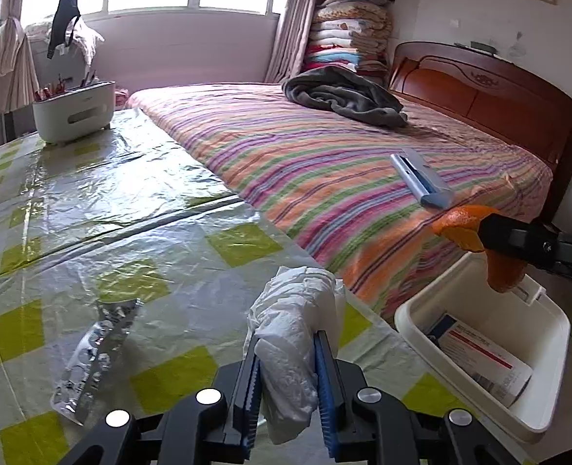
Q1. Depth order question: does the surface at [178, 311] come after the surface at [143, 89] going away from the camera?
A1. nope

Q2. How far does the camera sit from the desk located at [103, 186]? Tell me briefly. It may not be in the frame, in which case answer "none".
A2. Roughly 14.1 inches.

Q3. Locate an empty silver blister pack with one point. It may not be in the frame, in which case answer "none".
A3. [98, 362]

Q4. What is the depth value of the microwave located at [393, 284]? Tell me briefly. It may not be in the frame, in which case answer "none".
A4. none

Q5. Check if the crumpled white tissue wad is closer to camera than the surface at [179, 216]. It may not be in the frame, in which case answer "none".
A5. yep

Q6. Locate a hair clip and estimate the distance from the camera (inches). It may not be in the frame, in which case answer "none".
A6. none

